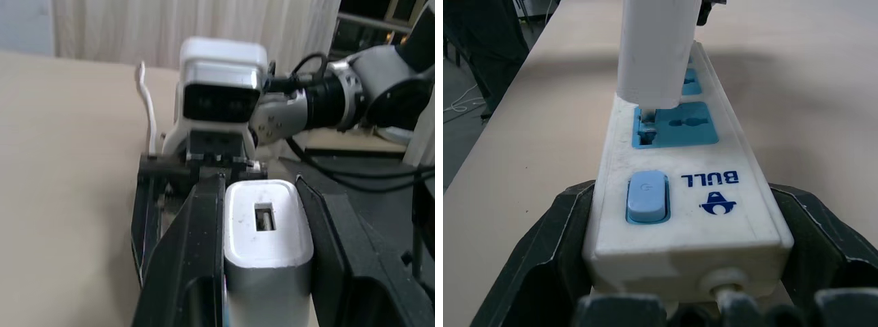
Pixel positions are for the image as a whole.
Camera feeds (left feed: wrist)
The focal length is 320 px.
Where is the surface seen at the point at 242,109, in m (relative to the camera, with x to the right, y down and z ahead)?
(0.014, -0.031, 0.183)

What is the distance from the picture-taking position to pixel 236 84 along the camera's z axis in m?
0.167

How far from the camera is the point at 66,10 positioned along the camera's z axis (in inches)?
44.29

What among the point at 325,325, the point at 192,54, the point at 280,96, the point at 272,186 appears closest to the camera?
the point at 325,325

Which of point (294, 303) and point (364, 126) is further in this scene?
point (364, 126)

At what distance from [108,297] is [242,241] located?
124mm

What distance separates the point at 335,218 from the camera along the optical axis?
70 mm

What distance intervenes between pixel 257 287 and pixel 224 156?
12.5 cm

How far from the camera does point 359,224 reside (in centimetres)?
6.9

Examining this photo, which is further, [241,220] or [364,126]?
[364,126]

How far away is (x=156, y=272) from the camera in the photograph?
0.205ft

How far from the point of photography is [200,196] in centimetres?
8.3

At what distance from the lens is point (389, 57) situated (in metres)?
0.307

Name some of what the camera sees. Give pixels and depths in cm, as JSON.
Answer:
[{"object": "white charger", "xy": [264, 238], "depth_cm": 7.8}]

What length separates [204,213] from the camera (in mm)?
75

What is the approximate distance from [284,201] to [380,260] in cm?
3.1

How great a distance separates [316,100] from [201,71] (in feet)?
0.545

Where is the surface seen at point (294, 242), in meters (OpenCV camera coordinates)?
(0.018, 0.019, 0.077)
